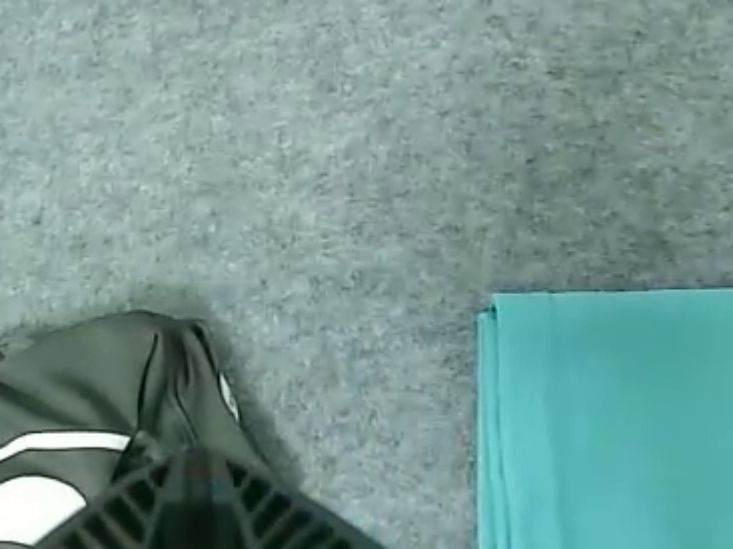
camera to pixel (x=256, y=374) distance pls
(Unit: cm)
It's roughly 32 centimeters from the lens.
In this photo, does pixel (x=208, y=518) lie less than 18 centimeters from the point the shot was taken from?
Yes.
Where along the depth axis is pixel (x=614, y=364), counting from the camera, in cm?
31 centimeters from the camera.
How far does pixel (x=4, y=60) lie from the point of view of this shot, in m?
Approximately 0.36 meters.
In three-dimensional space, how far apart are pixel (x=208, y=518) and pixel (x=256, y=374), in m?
It comes to 0.20 meters.
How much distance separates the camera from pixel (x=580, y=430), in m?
It's 0.30 meters away.
